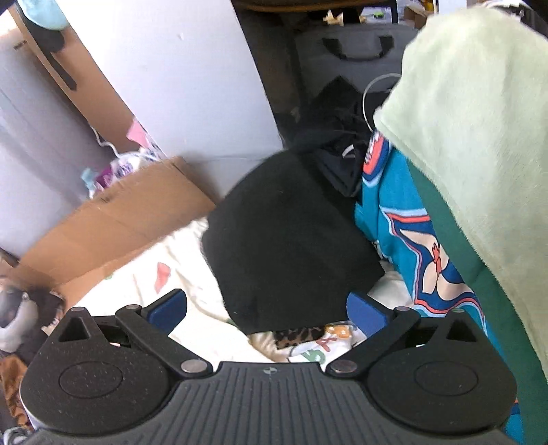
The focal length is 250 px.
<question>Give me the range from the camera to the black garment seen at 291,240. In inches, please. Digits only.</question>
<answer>18.1</answer>
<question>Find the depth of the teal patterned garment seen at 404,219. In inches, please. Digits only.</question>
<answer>11.5</answer>
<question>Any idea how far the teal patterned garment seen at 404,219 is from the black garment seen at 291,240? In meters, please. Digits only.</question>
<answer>0.216</answer>
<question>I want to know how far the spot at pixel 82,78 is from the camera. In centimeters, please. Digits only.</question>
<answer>49.2</answer>
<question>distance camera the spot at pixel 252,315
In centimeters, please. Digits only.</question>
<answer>43.4</answer>
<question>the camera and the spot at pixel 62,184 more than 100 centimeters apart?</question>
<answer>no</answer>
